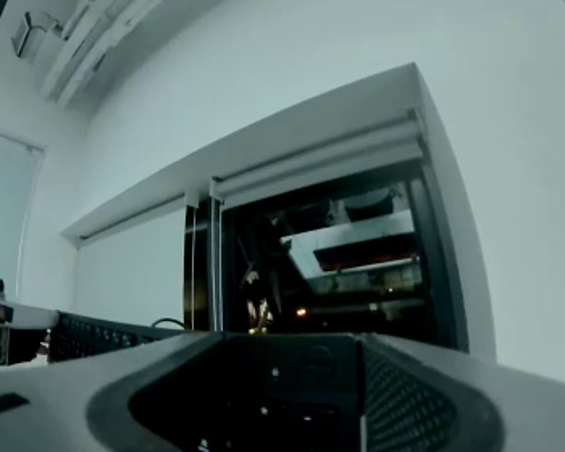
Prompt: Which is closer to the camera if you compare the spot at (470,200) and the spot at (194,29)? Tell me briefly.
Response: That would be the spot at (470,200).

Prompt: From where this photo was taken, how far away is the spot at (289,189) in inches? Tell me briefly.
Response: 30.6 inches, roughly.

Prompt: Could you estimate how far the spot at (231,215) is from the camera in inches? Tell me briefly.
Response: 36.4 inches or so.

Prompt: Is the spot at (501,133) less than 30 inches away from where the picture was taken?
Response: Yes.

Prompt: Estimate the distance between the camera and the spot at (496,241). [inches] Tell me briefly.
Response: Close to 12.4 inches.

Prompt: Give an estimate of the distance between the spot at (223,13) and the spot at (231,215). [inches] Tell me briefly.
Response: roughly 38.8 inches

